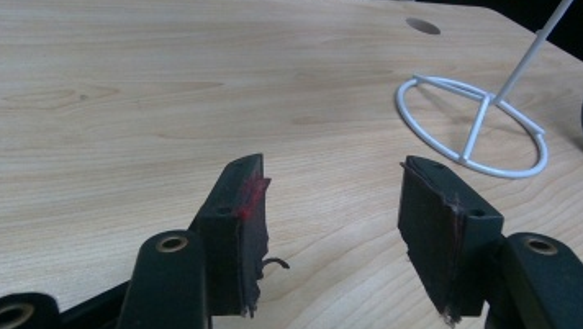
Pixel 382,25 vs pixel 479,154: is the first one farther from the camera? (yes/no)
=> yes
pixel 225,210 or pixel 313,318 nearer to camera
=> pixel 225,210
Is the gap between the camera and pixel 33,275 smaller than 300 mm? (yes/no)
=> yes
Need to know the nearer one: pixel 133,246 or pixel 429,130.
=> pixel 133,246
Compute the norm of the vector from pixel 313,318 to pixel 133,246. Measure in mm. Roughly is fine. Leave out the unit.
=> 88
